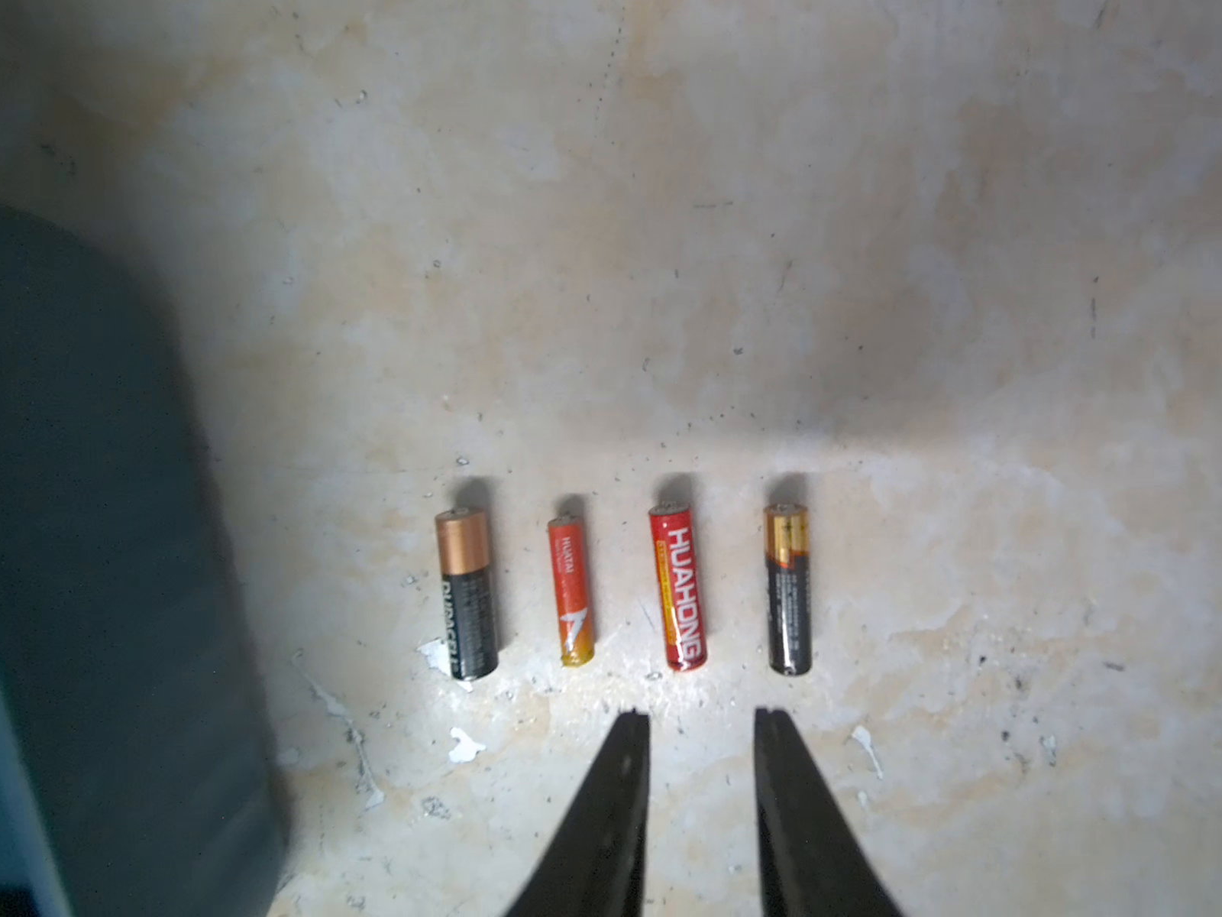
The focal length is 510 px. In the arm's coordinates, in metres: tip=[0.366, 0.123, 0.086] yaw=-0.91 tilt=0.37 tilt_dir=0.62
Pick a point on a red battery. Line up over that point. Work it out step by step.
Red battery: at (677, 588)
Spot straight below the gripper: (691, 611)
Gap right in the image: about -0.004 m
Gap up in the image: about 0.007 m
Image right, in the arm's axes = (cos(yaw), sin(yaw)) = (cos(-0.91), sin(-0.91)) = (0.614, -0.790)
Image up, in the arm's axes = (-sin(yaw), cos(yaw)) = (0.790, 0.614)
Move = gap right * image right + gap up * image up = -0.004 * (0.614, -0.790) + 0.007 * (0.790, 0.614) = (0.003, 0.007) m
Goal = tip + move = (0.366, 0.123) + (0.003, 0.007) = (0.369, 0.130) m
Distance to move = sqrt(0.003^2 + 0.007^2) = 0.008 m
Lined up before moving (within 0.02 m)? 0.008 < 0.02, so yes
